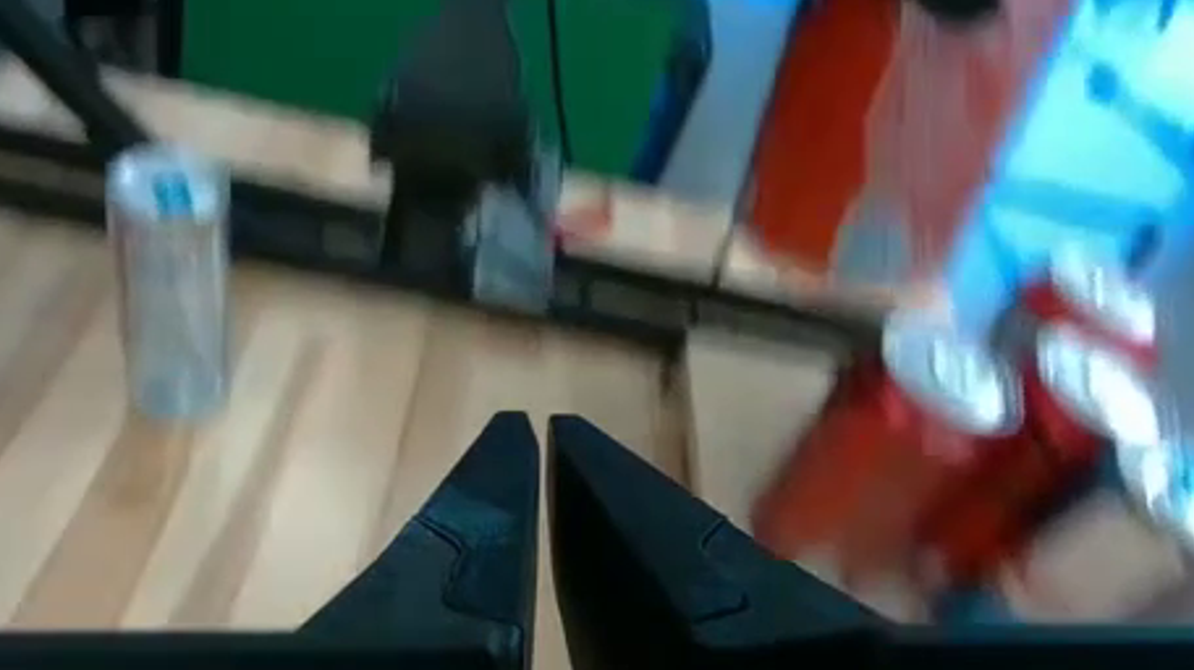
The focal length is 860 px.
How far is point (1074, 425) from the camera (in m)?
0.31
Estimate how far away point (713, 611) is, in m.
0.06
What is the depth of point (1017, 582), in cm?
30.9
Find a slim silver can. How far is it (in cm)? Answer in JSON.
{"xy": [171, 187], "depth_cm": 36.9}
